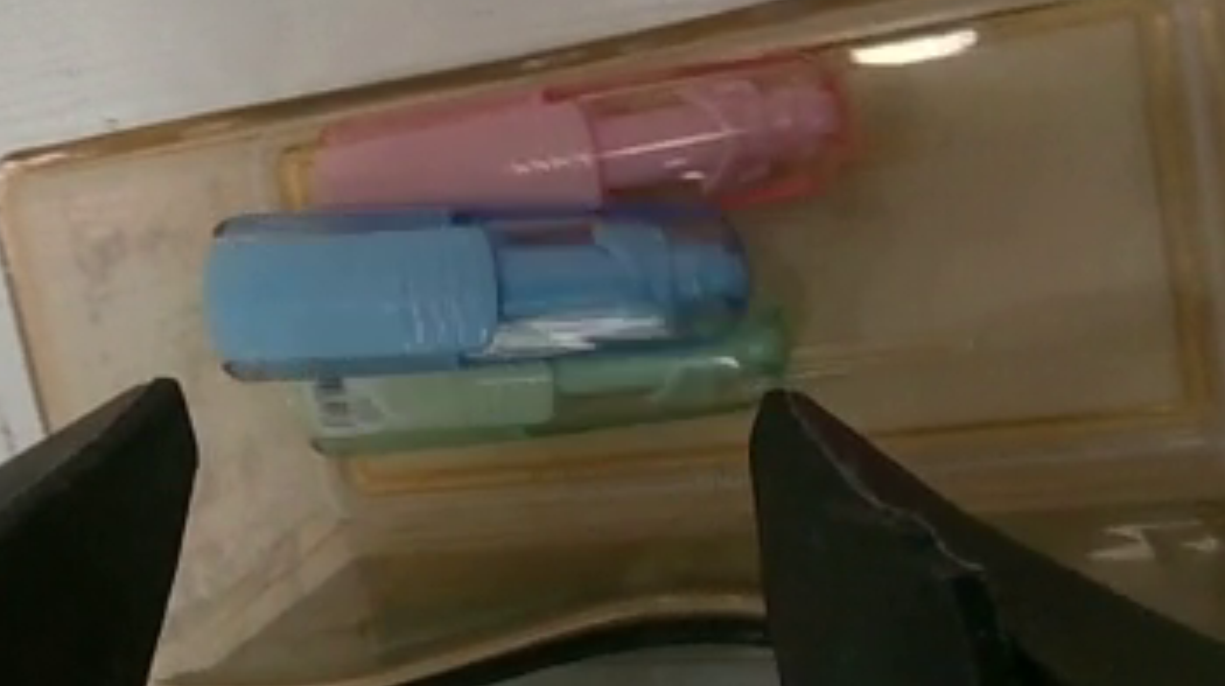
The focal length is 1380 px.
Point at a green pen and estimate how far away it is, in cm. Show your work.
Position in the image: (582, 393)
Edges: (313, 427), (787, 355)
Size in the image = √((787 − 313)² + (427 − 355)²) = 479 px
True size ≈ 8.0 cm
Distance = focal length × true size ÷ size in the image = 1380 × 8.0 ÷ 479 = 23.0 cm
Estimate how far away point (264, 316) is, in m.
0.217
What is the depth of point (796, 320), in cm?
21.8
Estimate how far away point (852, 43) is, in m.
0.206
